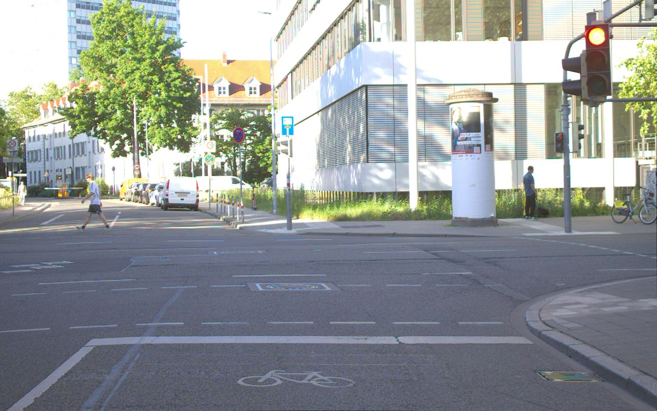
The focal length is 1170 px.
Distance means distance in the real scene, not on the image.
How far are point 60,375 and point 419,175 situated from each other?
3818 centimetres

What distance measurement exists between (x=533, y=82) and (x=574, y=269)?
29000mm

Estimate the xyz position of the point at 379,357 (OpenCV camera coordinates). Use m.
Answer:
(0.47, 1.39, 10.48)

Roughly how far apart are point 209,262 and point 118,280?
3679 millimetres

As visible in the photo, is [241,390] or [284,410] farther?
[241,390]

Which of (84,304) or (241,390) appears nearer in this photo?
(241,390)

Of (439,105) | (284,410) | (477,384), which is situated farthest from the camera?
(439,105)

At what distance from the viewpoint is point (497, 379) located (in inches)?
372

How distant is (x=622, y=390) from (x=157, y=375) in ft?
12.0

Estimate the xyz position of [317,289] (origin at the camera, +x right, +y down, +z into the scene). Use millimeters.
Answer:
(-125, 1220, 16262)

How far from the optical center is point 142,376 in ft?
30.7

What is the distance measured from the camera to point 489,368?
9.95 m

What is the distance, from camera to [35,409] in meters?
8.07

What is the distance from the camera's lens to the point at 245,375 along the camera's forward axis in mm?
9414

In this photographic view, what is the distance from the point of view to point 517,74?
1869 inches

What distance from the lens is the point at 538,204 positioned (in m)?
38.8

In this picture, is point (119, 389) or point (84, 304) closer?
point (119, 389)

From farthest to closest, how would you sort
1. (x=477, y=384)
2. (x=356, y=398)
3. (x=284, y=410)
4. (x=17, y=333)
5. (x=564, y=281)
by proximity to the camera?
(x=564, y=281) > (x=17, y=333) > (x=477, y=384) > (x=356, y=398) > (x=284, y=410)

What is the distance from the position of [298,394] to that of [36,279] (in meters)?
11.3

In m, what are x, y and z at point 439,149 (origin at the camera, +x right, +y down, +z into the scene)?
(4.55, -2.06, 47.31)

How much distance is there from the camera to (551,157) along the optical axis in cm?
4780

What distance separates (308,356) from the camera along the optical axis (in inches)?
420

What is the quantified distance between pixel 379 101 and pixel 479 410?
129ft
